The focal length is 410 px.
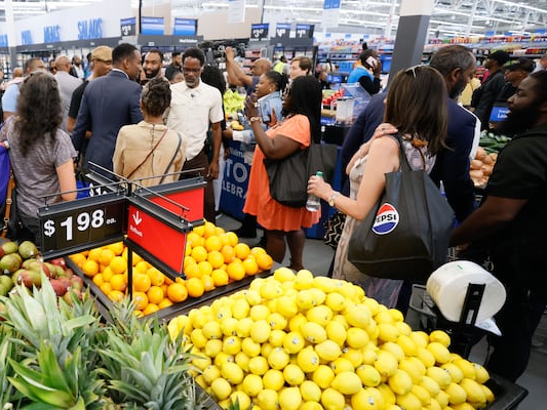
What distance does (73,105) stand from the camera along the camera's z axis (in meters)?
3.65

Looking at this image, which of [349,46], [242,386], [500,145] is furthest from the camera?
[349,46]

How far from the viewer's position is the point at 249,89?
6.07 meters

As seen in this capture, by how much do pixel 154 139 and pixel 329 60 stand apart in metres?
12.3

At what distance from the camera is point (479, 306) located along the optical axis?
1.49 metres

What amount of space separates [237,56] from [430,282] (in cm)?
1130

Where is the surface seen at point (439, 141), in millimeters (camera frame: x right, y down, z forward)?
(778, -296, 1924)

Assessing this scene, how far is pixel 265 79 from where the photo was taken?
364 cm

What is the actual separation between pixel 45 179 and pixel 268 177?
4.86 feet

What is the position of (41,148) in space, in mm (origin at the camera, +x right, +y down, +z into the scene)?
(-1335, -328, 2303)

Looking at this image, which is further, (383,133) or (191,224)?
(383,133)

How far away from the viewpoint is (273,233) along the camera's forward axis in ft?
10.6

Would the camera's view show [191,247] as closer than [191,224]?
No

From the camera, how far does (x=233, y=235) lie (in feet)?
8.11

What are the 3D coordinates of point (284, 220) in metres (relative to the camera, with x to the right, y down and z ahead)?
(0.09, 0.12, 3.15)

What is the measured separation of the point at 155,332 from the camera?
111 cm

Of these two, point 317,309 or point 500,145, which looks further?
point 500,145

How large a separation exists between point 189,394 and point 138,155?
1.79 m

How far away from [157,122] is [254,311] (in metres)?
1.63

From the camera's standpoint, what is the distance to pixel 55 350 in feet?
3.34

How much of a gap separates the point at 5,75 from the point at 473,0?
73.0ft

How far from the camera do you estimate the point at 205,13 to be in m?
14.9

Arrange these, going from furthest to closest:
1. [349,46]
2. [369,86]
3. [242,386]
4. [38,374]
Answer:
[349,46], [369,86], [242,386], [38,374]
